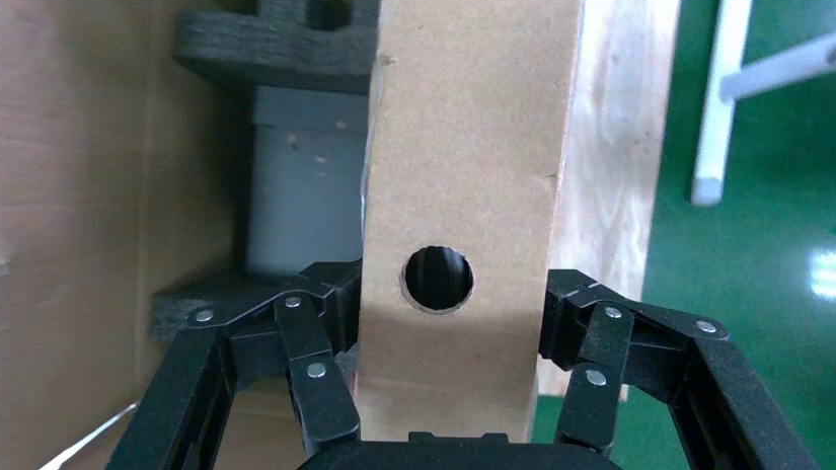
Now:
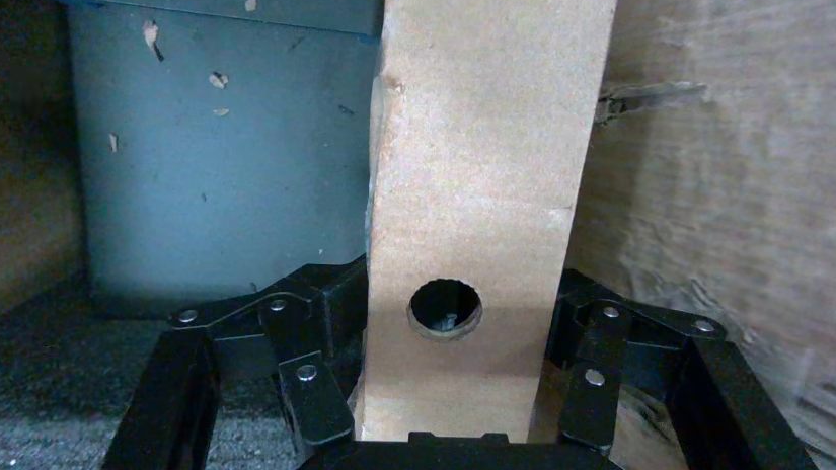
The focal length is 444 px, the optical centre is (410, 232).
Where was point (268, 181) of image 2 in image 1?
[341, 210]
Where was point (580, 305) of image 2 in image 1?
on the gripper
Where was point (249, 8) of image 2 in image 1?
[338, 125]
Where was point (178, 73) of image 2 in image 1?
[302, 156]
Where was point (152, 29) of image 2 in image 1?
[292, 135]
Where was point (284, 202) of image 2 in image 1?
[349, 221]
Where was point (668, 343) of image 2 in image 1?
on the gripper
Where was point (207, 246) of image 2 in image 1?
[307, 245]
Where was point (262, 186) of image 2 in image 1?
[338, 213]
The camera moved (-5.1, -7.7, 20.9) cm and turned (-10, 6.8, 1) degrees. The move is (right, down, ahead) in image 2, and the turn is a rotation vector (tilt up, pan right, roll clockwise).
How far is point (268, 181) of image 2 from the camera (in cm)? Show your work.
In image 1: (341, 210)
Lens distortion: small
With the camera's turn undone = (341, 210) rotated by (10, -6.8, -1) degrees = (282, 131)
Shift in y = 131 - 181 = -50 px
Pixels from centre = 131 - 232 = -101 px
Depth = (focal length * move down - pixels from centre * move ahead) / shift = (444 * (-7.7) - (-101) * 20.9) / (-50) = (-3418.8 - (-2110.9)) / (-50) = -1307.9 / (-50) = 26.2 cm
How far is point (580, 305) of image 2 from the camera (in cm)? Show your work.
In image 1: it moves with the camera, so can't triangulate
Estimated depth ~ 11.5 cm
